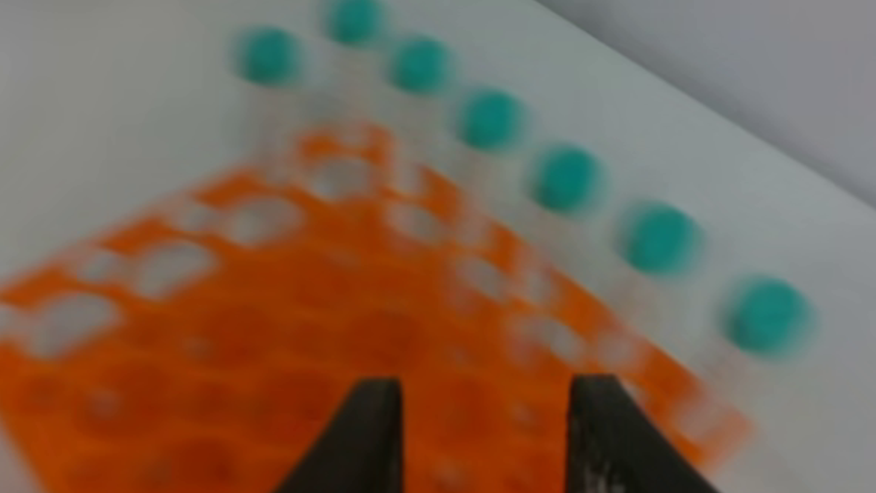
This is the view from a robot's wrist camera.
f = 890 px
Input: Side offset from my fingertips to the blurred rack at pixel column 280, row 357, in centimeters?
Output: left by 6.5 cm
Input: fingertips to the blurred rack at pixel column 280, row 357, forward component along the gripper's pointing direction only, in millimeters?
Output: 174 mm
